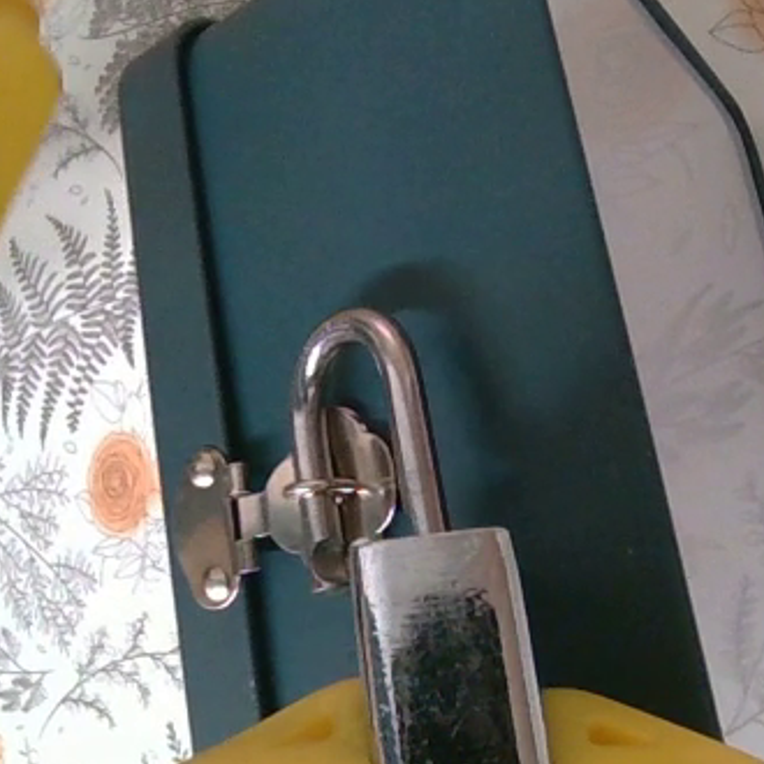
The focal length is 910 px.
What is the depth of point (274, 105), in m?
0.131
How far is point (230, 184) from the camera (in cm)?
13.4
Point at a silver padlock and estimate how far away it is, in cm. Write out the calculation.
Position in the image: (438, 600)
Edges: (354, 606), (511, 558)
Apparent span = √((511 - 354)² + (606 - 558)²) = 164 px
Physical span ≈ 1.4 cm
Depth = focal length × physical span / apparent span = 910 × 1.4 / 164 = 7.8 cm
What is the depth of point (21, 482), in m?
0.390
